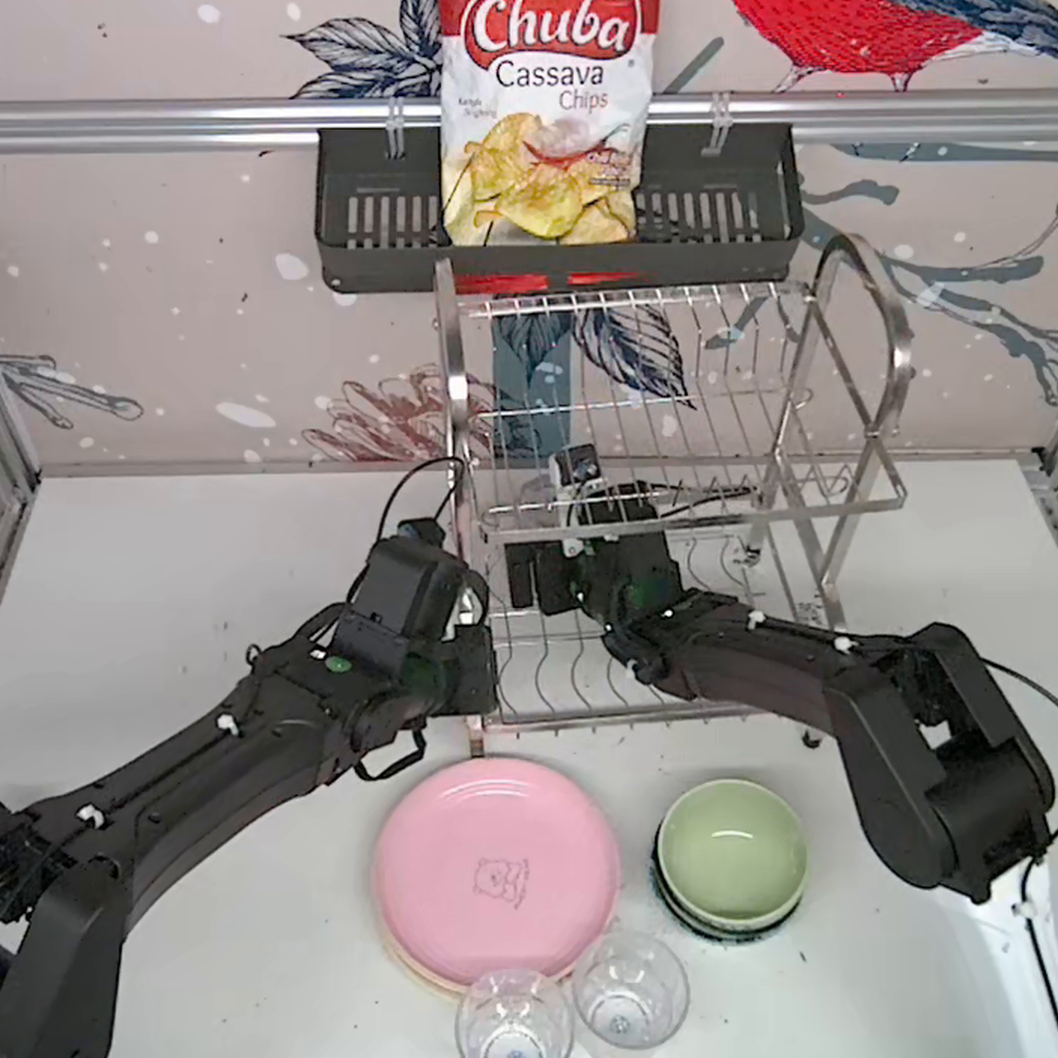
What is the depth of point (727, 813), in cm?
86.8
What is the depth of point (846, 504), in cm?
86.3
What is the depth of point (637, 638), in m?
0.826
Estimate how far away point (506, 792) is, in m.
0.941
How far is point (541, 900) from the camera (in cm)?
88.4
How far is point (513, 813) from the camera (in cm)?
92.5
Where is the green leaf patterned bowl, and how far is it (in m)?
(724, 897), 0.876 m
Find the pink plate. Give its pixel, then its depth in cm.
(489, 864), 90.8 cm
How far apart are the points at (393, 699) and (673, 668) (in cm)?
24.2
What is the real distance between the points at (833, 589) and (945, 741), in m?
0.293
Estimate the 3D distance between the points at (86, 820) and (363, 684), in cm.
19.6
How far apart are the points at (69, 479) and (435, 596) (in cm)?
71.5
